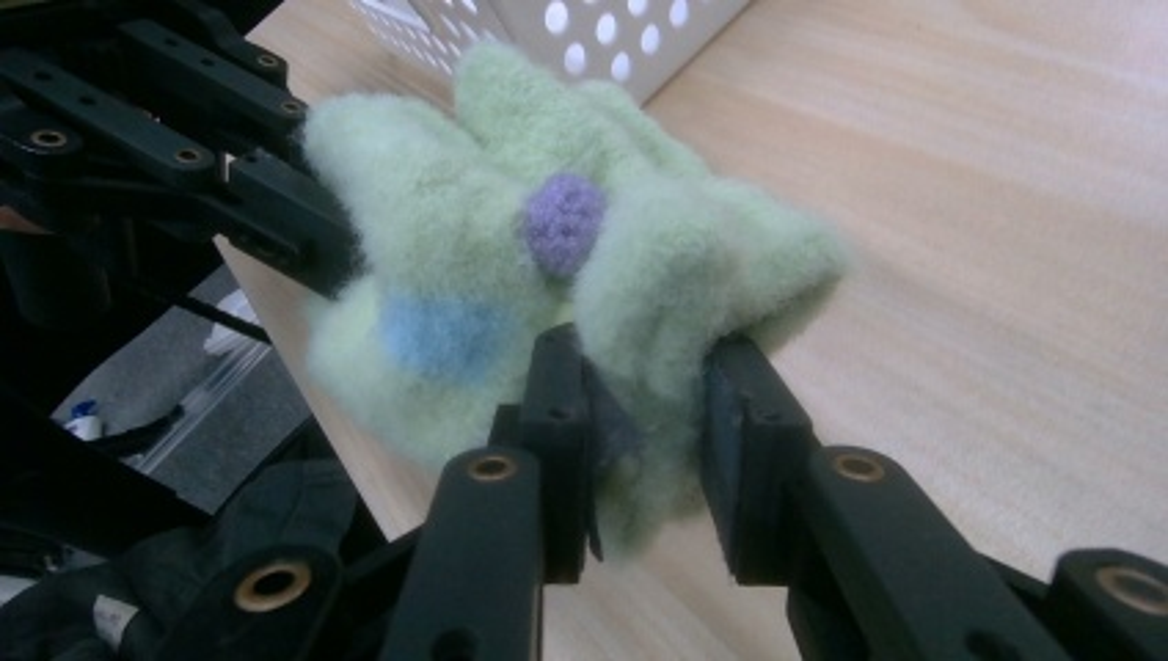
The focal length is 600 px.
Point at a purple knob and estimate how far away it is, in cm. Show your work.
Pixel: (566, 221)
Edge pixels: (544, 272), (576, 175)
Span in the image = sqrt((576 - 544)^2 + (272 - 175)^2) = 102 px
True span: about 1.6 cm
Distance from the camera = focal length * true span / span in the image = 600 * 1.6 / 102 = 9.4 cm
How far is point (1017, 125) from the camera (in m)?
0.17
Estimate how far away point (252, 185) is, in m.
0.13
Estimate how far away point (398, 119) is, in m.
0.11
